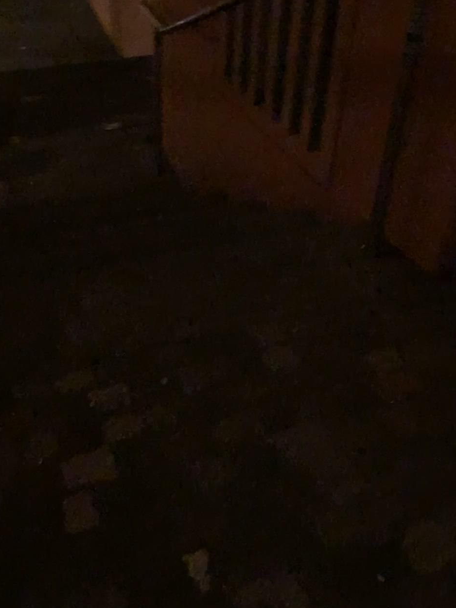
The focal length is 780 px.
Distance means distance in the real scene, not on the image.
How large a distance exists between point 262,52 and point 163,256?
986 millimetres

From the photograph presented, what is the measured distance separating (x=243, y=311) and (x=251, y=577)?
2.69ft

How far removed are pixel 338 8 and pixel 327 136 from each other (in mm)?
402

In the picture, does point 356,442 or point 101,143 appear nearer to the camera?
point 356,442

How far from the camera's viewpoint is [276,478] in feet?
5.31

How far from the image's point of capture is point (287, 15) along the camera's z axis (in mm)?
2512

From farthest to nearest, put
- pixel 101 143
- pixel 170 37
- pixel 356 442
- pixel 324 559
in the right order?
pixel 101 143, pixel 170 37, pixel 356 442, pixel 324 559

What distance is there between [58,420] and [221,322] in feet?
1.71

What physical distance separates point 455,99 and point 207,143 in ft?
5.34

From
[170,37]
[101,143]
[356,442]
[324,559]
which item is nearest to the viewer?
[324,559]

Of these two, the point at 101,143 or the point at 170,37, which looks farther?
the point at 101,143

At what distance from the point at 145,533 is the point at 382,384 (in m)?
0.68

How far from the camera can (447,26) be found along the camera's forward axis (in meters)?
1.87

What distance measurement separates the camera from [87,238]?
2662 millimetres

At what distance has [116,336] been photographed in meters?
2.00

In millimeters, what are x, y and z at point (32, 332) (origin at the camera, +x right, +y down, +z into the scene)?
(-510, 76, 2015)

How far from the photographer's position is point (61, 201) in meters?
3.66

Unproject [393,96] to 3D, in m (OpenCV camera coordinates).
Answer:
(0.46, -0.57, 2.14)

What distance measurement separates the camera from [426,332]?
2.03 metres

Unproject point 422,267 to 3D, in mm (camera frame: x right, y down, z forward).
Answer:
(551, -104, 2227)

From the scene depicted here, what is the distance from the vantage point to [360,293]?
2.17 m

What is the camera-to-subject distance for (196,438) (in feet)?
5.63
